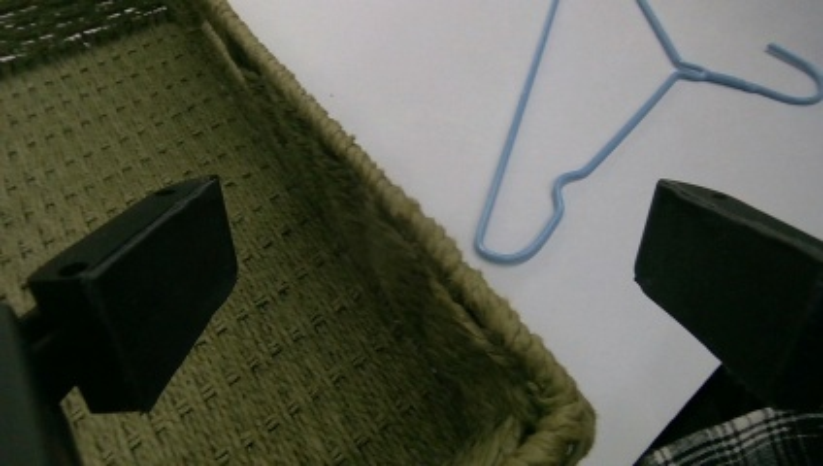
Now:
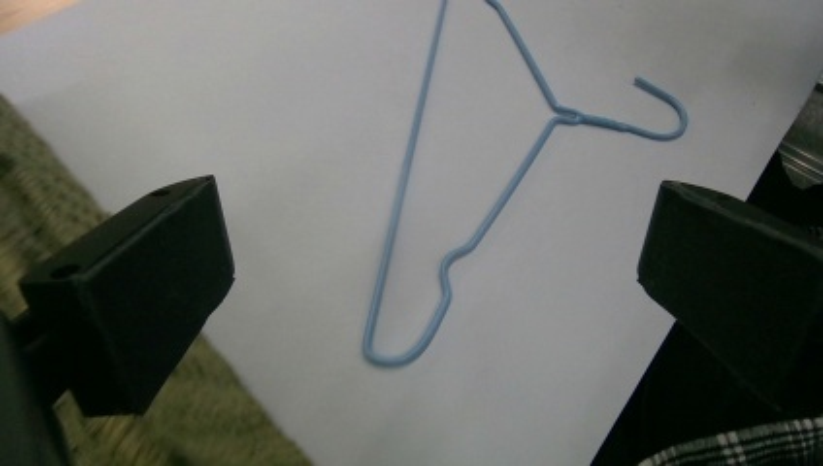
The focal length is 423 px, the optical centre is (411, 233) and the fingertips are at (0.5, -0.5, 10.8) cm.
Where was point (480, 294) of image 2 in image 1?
[592, 214]
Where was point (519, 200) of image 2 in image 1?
[636, 140]
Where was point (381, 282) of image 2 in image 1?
[495, 190]
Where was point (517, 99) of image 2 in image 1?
[638, 53]
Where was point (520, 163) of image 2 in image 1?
[639, 108]
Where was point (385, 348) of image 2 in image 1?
[496, 246]
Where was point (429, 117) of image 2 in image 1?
[548, 60]
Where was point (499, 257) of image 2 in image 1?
[614, 185]
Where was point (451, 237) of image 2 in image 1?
[565, 162]
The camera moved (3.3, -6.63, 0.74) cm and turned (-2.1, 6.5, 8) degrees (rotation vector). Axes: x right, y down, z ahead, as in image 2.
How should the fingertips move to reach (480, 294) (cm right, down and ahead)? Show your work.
In image 1: (592, 214)
Lens distortion: small
Without the rotation = (592, 214) rotated by (2.1, -6.5, -8) degrees = (533, 179)
Parallax in y = 179 - 294 = -115 px
Pixels from centre = 179 - 233 = -54 px
Depth = (focal length × move down - pixels from centre × move ahead) / parallax = (423 × (-6.63) - (-54) × 0.74) / (-115) = (-2804.49 - (-39.96)) / (-115) = -2764.53 / (-115) = 24.0 cm
Right of the camera = (x - centre x) × depth / focal length = (480 - 411) × 24.0 / 423 = 3.9 cm
Down from the camera = (y - centre y) × depth / focal length = (294 - 233) × 24.0 / 423 = 3.5 cm
From the fingertips = (right, down, depth) - fingertips = (3.9, 3.5, 24.0) - (0.5, -0.5, 10.8) = (3.4, 4.0, 13.2) cm
Between the fingers? no
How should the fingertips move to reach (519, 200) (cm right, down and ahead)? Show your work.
In image 1: (636, 140)
Lens distortion: small
Without the rotation = (636, 140) rotated by (2.1, -6.5, -8) degrees = (564, 103)
Parallax in y = 103 - 200 = -97 px
Pixels from centre = 103 - 233 = -130 px
Depth = (focal length × move down - pixels from centre × move ahead) / parallax = (423 × (-6.63) - (-130) × 0.74) / (-97) = (-2804.49 - (-96.2)) / (-97) = -2708.29 / (-97) = 27.9 cm
Right of the camera = (x - centre x) × depth / focal length = (519 - 411) × 27.9 / 423 = 7.1 cm
Down from the camera = (y - centre y) × depth / focal length = (200 - 233) × 27.9 / 423 = -2.2 cm
From the fingertips = (right, down, depth) - fingertips = (7.1, -2.2, 27.9) - (0.5, -0.5, 10.8) = (6.6, -1.7, 17.1) cm
Between the fingers? no
